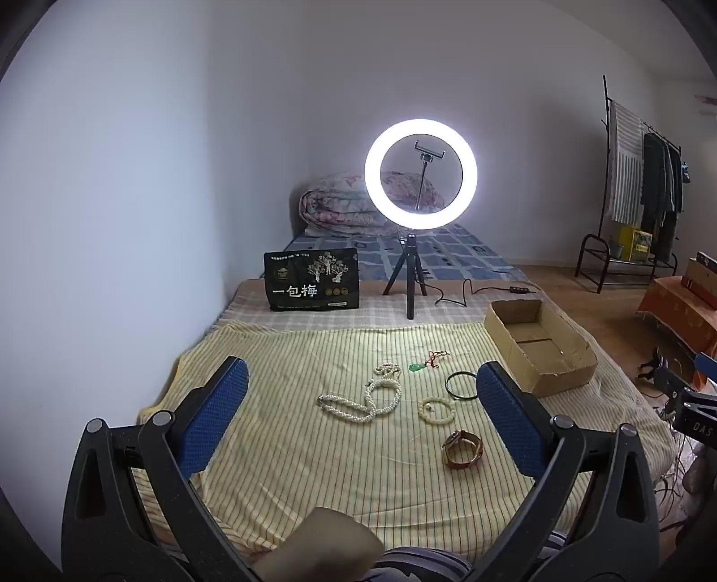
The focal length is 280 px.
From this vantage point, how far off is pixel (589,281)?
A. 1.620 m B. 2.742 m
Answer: A
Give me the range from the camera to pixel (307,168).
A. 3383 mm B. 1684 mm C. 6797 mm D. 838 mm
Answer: B
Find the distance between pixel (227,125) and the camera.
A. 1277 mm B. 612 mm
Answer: B
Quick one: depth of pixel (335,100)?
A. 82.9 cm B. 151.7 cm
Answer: B
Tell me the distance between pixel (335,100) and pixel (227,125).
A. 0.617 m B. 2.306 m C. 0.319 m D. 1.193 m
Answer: D
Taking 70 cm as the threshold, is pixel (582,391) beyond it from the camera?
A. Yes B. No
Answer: B
